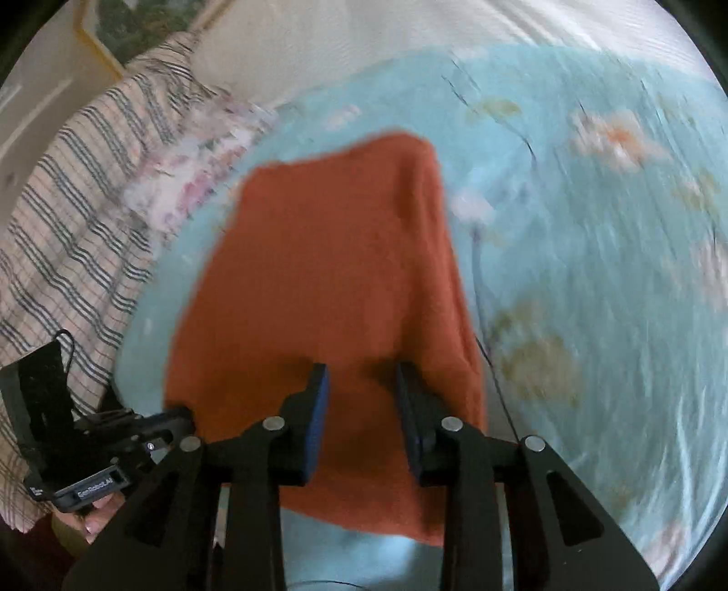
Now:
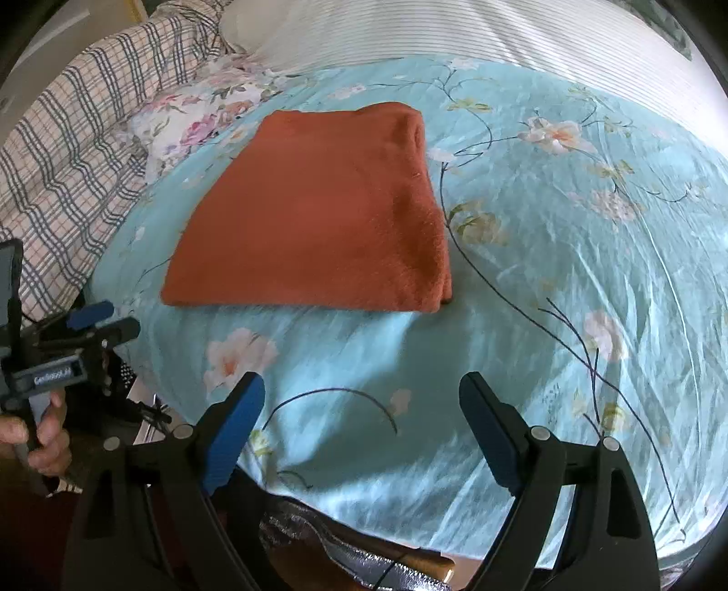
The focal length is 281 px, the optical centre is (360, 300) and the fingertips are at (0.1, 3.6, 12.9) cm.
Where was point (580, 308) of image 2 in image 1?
[650, 527]
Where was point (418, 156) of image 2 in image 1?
[433, 224]
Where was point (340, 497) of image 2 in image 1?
out of view
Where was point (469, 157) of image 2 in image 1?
[510, 203]
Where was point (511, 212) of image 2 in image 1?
[586, 326]
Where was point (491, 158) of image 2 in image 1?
[541, 198]
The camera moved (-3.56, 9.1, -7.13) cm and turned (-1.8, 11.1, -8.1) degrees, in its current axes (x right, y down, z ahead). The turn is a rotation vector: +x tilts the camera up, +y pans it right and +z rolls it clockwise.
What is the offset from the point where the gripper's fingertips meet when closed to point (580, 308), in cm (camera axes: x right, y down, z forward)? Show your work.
In image 1: (650, 527)
Lens distortion: too large to triangulate
Depth ≈ 12.0 cm
Right of the camera ≈ 12.1 cm
Down from the camera ≈ 0.4 cm
From the fingertips = (right, down, depth) − fingertips = (12.1, 0.4, 12.0) − (0.1, 3.6, 12.9) = (12.0, -3.2, -0.9) cm
Between the fingers? no
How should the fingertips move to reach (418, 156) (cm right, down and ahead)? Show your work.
In image 1: (433, 224)
Lens distortion: too large to triangulate
Depth ≈ 21.0 cm
Right of the camera ≈ 4.9 cm
Down from the camera ≈ -12.1 cm
From the fingertips = (right, down, depth) − fingertips = (4.9, -12.1, 21.0) − (0.1, 3.6, 12.9) = (4.8, -15.7, 8.1) cm
Between the fingers? no
